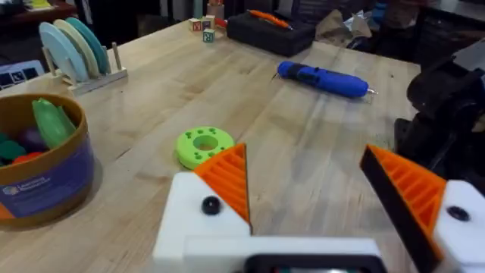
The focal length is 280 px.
1. The screwdriver @ (x=324, y=79) — depth? Round it.
0.62 m
2. The black tray @ (x=269, y=30) — depth? Round it.
0.77 m
3. Hey, how wide's the screwdriver @ (x=324, y=79)? Round it.
0.05 m
4. The screwdriver @ (x=324, y=79), length end to end? Round it.
0.24 m
5. Report the point-to-point distance between the black tray @ (x=269, y=30) and the screwdriver @ (x=324, y=79). Round it.
0.25 m
